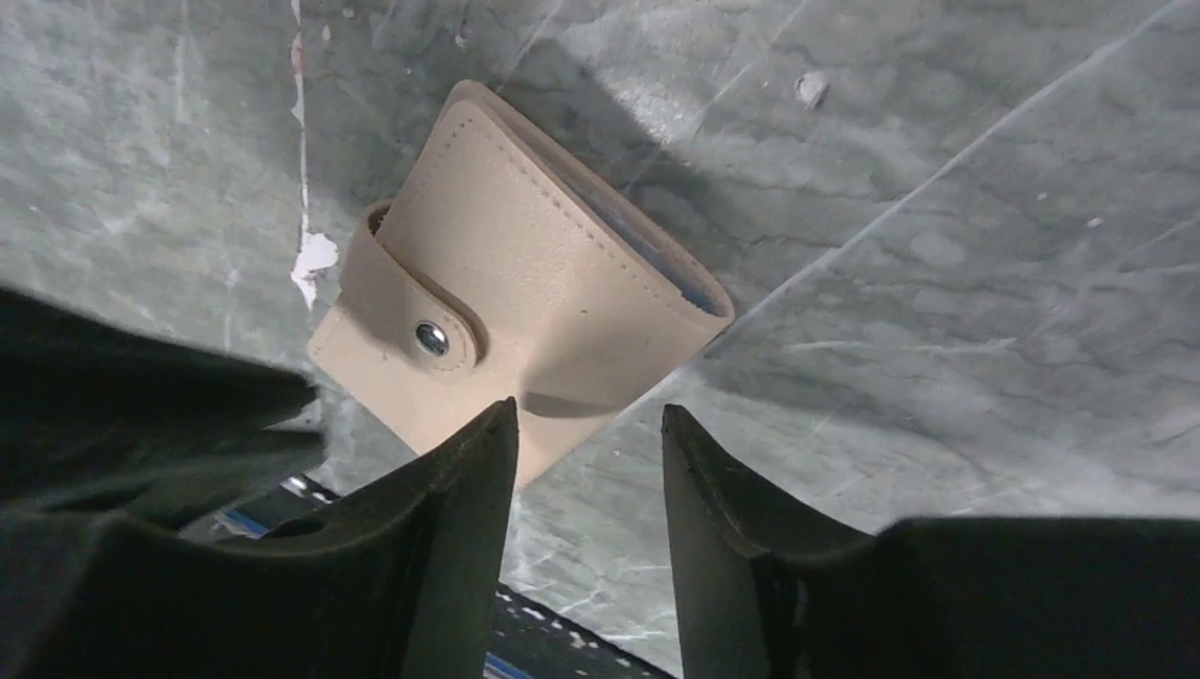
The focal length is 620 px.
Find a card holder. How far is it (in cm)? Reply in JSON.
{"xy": [527, 296], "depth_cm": 13.4}
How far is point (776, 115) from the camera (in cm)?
11.9
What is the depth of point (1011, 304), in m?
0.123
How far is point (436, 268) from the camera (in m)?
0.139
